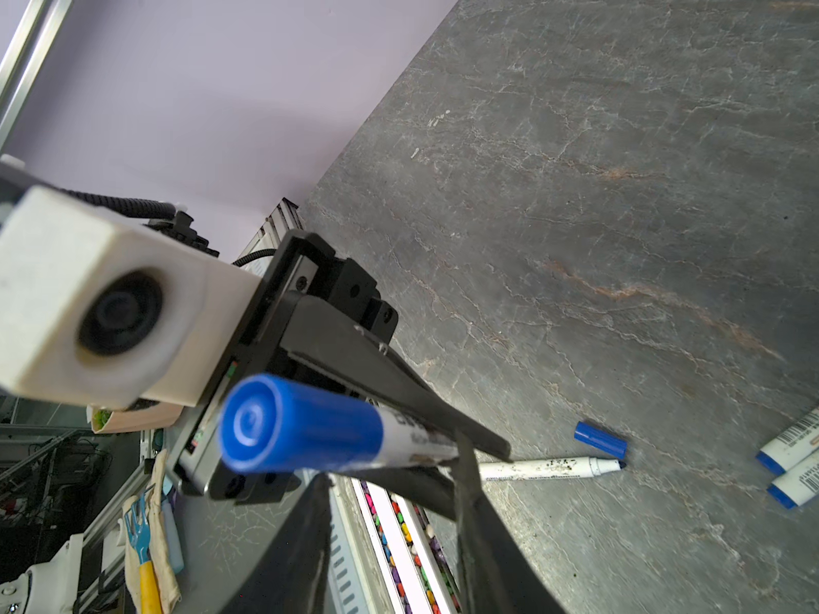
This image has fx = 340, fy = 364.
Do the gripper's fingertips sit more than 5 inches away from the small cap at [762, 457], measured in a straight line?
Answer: yes
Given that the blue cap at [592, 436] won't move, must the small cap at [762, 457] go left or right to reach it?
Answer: left
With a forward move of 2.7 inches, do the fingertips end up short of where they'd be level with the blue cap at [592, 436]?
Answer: yes
